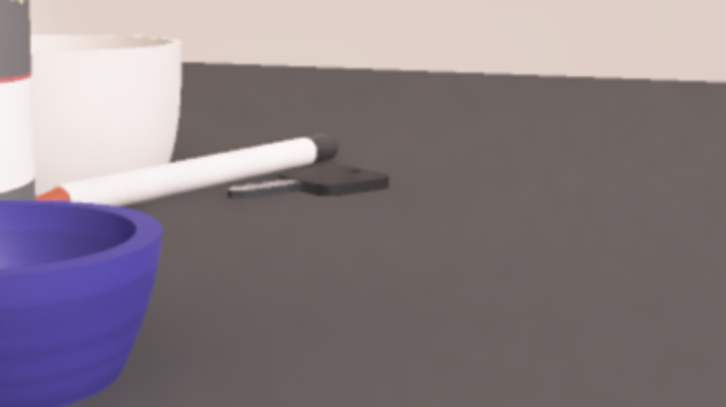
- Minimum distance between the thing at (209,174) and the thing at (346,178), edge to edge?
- 0.8 cm.
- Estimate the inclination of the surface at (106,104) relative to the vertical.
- 3°.
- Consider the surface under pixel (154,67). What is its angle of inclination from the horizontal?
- 89°.
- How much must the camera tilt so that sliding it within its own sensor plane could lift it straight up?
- 12°.
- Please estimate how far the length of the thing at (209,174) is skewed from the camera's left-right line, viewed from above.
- 57°.
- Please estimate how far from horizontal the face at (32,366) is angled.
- 70°.
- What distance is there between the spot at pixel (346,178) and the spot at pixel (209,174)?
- 4.0 cm.
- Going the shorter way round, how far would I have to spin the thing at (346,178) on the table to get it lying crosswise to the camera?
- 40°.
